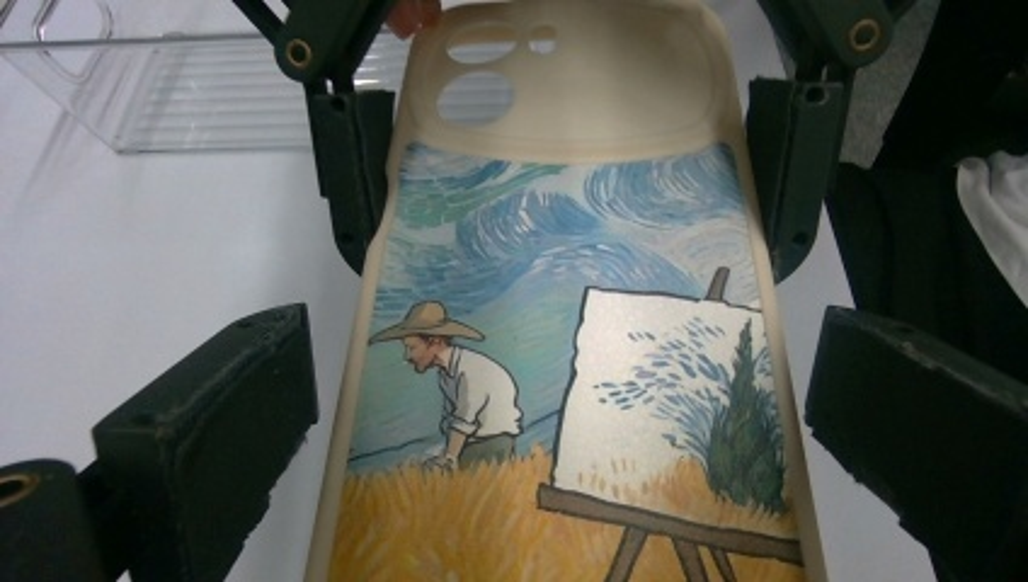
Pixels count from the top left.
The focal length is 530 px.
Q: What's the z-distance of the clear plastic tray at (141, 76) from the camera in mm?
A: Close to 319 millimeters.
